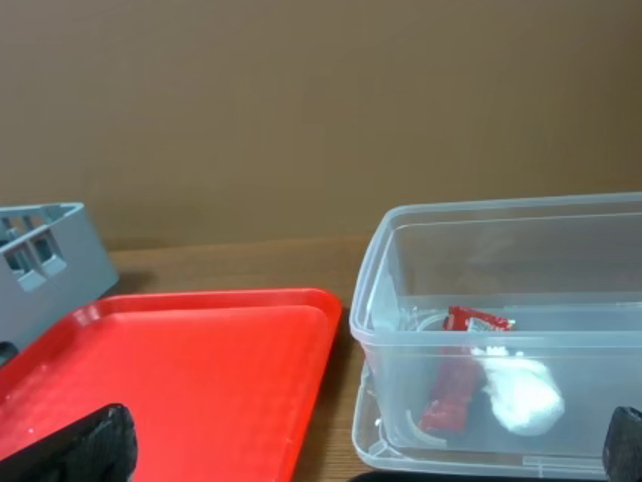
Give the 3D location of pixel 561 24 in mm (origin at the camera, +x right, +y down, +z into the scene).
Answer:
(246, -222, 481)

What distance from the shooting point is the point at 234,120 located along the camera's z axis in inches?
23.81

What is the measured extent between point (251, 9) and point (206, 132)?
0.154m

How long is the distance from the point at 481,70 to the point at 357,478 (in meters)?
0.437

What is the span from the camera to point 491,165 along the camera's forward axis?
558 millimetres

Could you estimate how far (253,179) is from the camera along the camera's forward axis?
24.90 inches

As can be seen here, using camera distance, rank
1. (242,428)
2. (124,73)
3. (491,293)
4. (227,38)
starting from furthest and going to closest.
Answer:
(124,73) → (227,38) → (491,293) → (242,428)

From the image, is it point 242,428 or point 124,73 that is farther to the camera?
point 124,73

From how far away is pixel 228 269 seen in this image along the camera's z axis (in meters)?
0.601

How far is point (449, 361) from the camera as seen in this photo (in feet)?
0.847

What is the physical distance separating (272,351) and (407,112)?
307mm

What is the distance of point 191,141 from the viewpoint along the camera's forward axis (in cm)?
63.0

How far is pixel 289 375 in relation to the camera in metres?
0.395

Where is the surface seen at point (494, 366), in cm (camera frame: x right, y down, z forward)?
(9.2, 6.7, 25.1)

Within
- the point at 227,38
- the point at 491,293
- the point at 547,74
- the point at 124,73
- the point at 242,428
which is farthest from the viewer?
the point at 124,73

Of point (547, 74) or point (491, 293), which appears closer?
point (491, 293)

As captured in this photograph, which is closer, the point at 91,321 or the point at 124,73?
the point at 91,321

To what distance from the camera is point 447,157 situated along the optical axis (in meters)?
0.565

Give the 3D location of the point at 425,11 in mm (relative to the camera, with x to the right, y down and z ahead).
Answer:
(109, -239, 505)

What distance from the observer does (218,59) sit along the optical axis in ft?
1.893

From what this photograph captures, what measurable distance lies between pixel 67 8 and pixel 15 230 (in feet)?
0.888

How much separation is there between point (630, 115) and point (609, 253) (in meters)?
0.218

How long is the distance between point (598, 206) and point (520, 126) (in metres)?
0.198
